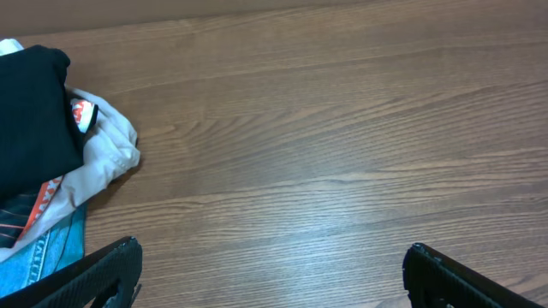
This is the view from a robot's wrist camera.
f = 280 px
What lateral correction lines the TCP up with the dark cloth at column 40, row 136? With respect to the gripper tips, the lateral displacement of the dark cloth at column 40, row 136 is 224 millimeters left.
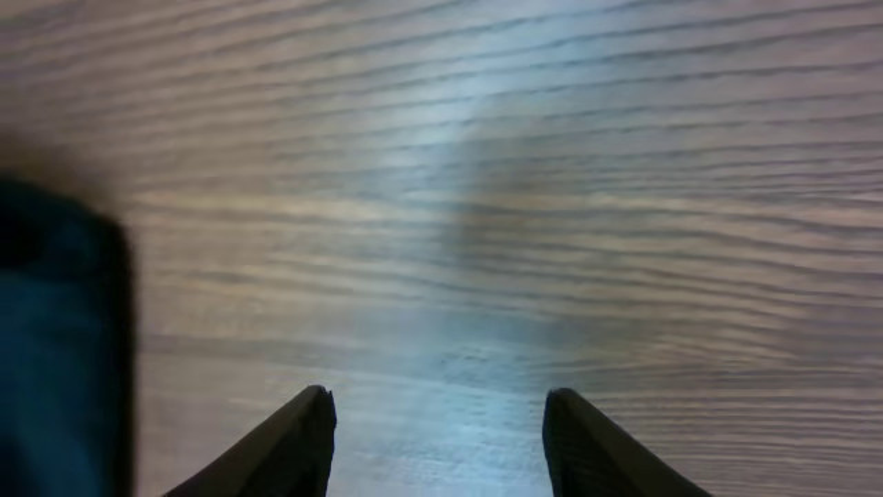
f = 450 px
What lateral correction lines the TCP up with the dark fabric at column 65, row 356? With respect to the gripper tips, the lateral displacement of the dark fabric at column 65, row 356 is 183 millimeters left.
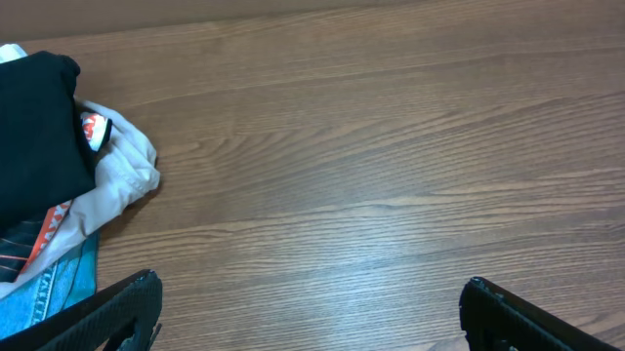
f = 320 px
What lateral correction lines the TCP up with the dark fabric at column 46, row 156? With respect to the gripper tips, the lateral displacement of the dark fabric at column 46, row 156 is 224 millimeters left.
